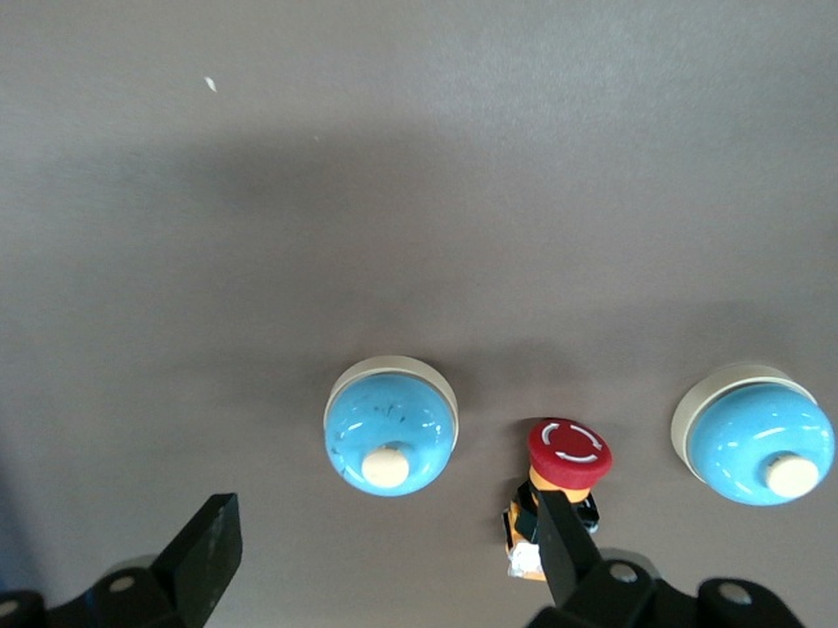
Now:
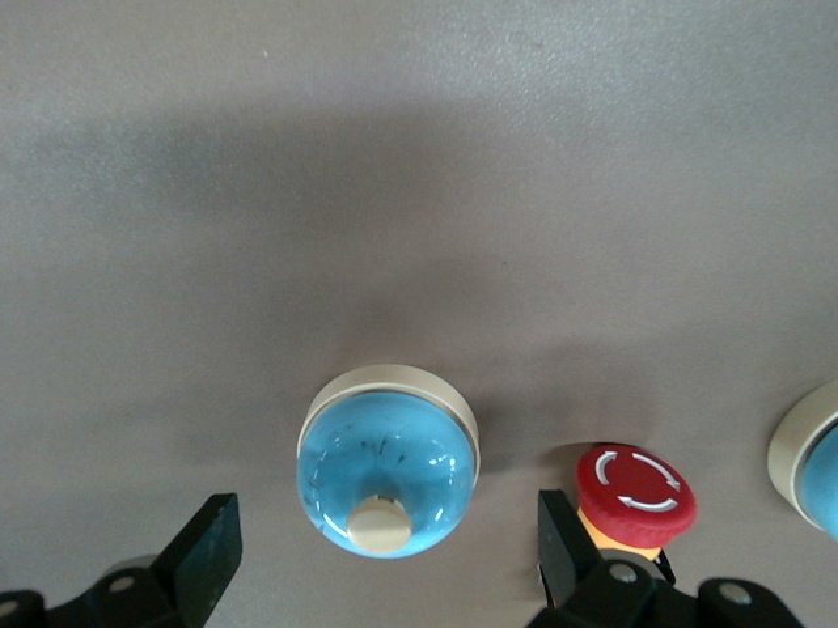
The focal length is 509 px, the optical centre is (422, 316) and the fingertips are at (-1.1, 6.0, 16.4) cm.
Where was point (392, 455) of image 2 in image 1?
[395, 418]
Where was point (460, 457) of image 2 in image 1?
[444, 424]
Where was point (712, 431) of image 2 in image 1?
[629, 409]
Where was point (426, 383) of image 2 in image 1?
[420, 369]
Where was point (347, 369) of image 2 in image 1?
[361, 357]
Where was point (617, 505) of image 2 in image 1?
[555, 458]
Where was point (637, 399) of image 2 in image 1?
[573, 386]
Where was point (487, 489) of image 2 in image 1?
[463, 451]
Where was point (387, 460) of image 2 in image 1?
[392, 421]
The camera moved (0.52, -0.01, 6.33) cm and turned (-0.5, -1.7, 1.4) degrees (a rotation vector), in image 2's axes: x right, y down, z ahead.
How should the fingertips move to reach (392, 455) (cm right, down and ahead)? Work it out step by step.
Match in image 1: (395, 418)
Lens distortion: small
Without the rotation = (395, 418) rotated by (0.5, 1.7, -1.4) degrees = (413, 414)
Shift in y = 414 - 455 = -41 px
Pixels from centre = 414 - 316 = 98 px
Depth = (focal length × move down - pixels from centre × move ahead) / shift = (509 × (-0.01) - 98 × 6.33) / (-41) = (-5.09 - 620.34) / (-41) = -625.43 / (-41) = 15.3 cm
Right of the camera = (x - centre x) × depth / focal length = (392 - 422) × 15.3 / 509 = -0.9 cm
Down from the camera = (y - centre y) × depth / focal length = (455 - 316) × 15.3 / 509 = 4.2 cm
Offset = (right, down, depth) - fingertips = (-0.9, 4.2, 15.3) - (-1.1, 6.0, 16.4) = (0.2, -1.8, -1.1) cm
Between the fingers? no
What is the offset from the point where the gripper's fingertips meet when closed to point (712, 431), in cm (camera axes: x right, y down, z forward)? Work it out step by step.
Match in image 1: (629, 409)
Lens distortion: small
Without the rotation = (629, 409) rotated by (0.5, 1.7, -1.4) degrees = (649, 400)
Shift in x = 649 - 712 = -63 px
Pixels from centre = 649 - 422 = 227 px
Depth = (focal length × move right - pixels from centre × move ahead) / shift = (509 × 0.52 - 227 × 6.33) / (-63) = (264.68 - 1436.91) / (-63) = -1172.23 / (-63) = 18.6 cm
Right of the camera ≈ 10.7 cm
Down from the camera ≈ 4.3 cm
Offset = (right, down, depth) - fingertips = (10.7, 4.3, 18.6) - (-1.1, 6.0, 16.4) = (11.8, -1.7, 2.2) cm
Between the fingers? no
